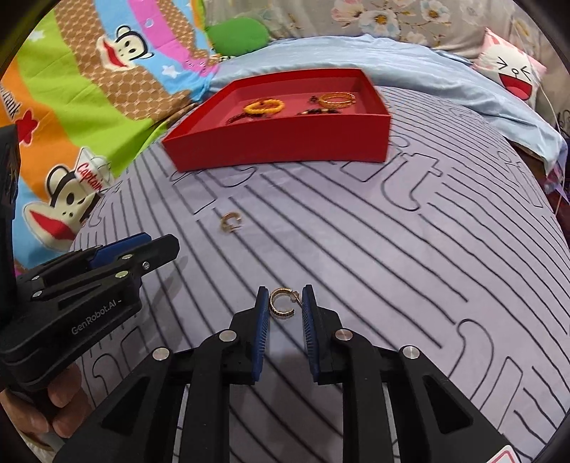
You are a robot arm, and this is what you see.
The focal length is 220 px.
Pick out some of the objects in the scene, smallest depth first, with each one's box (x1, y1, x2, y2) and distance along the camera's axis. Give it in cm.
1. red box: [162, 68, 391, 171]; 19.6 cm
2. gold bracelet: [318, 92, 356, 109]; 30.3 cm
3. gold bracelet: [243, 99, 285, 114]; 32.0 cm

